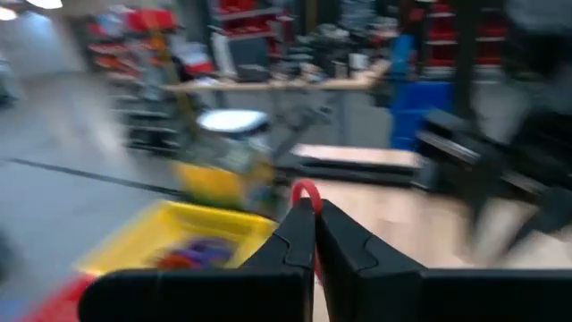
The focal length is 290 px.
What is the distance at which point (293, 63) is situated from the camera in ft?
7.16

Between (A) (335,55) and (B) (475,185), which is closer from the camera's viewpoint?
(B) (475,185)

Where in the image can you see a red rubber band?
(308, 188)

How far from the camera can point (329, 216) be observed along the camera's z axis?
0.09m

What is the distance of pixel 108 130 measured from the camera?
13.622 ft

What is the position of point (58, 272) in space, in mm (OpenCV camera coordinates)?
(-1420, 672, 1768)

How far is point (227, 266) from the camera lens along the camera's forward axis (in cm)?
29.8

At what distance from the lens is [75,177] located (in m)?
2.96

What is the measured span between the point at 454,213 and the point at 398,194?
11.4 cm

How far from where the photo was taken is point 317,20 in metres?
3.67

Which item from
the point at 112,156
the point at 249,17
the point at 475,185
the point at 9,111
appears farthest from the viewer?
the point at 9,111

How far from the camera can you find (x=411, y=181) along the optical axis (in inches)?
24.82

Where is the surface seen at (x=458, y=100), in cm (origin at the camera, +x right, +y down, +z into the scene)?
(31.1, -11.5, 52.4)

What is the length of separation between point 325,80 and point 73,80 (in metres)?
4.78

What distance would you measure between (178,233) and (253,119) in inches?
63.17

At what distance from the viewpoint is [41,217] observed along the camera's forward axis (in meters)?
2.36

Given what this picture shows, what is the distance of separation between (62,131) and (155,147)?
2337mm

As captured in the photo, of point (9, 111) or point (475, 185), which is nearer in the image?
point (475, 185)
